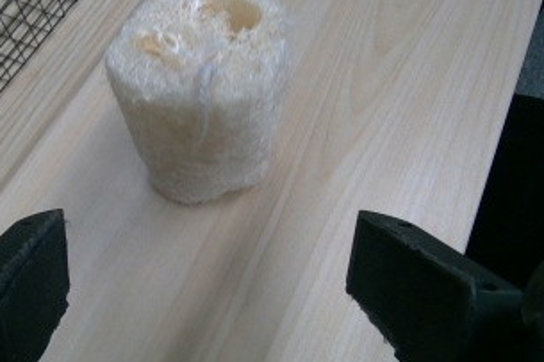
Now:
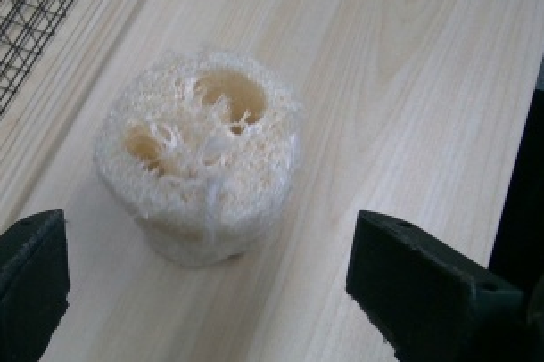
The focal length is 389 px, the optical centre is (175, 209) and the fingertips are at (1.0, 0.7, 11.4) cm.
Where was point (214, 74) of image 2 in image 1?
out of view
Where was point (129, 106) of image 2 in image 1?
[140, 20]
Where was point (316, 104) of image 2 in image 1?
[315, 72]
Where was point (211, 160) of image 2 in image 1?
[209, 57]
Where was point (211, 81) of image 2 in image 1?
[214, 6]
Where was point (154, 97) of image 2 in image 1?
[163, 14]
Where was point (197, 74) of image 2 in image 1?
out of view
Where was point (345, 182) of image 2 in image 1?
[338, 140]
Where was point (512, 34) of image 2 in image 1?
[501, 22]
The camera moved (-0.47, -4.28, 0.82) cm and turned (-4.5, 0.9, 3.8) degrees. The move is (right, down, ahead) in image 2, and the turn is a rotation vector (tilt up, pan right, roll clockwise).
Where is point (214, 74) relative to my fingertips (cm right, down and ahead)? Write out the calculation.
Same point in image 1: out of view, so can't triangulate
Depth ≈ 11.9 cm
Right of the camera = (x - centre x) × depth / focal length = (214 - 175) × 11.9 / 389 = 1.2 cm
Down from the camera = (y - centre y) × depth / focal length = (74 - 209) × 11.9 / 389 = -4.1 cm
From the fingertips = (right, down, depth) - fingertips = (1.2, -4.1, 11.9) - (1.0, 0.7, 11.4) = (0.2, -4.8, 0.5) cm
Would the fingertips close on that exact spot? no
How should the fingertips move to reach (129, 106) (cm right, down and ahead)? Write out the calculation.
Same point in image 1: (140, 20)
Lens distortion: small
With the camera's turn undone = (140, 20) rotated by (4.5, -0.9, -3.8) degrees = (118, -17)
Disparity in y = -17 - 106 = -123 px
Pixels from centre = -17 - 209 = -226 px
Depth = (focal length × move down - pixels from centre × move ahead) / disparity = (389 × (-4.28) - (-226) × 0.82) / (-123) = (-1664.92 - (-185.32)) / (-123) = -1479.6 / (-123) = 12.0 cm
Right of the camera = (x - centre x) × depth / focal length = (129 - 175) × 12.0 / 389 = -1.4 cm
Down from the camera = (y - centre y) × depth / focal length = (106 - 209) × 12.0 / 389 = -3.2 cm
From the fingertips = (right, down, depth) - fingertips = (-1.4, -3.2, 12.0) - (1.0, 0.7, 11.4) = (-2.4, -3.9, 0.6) cm
Would the fingertips close on that exact spot? no
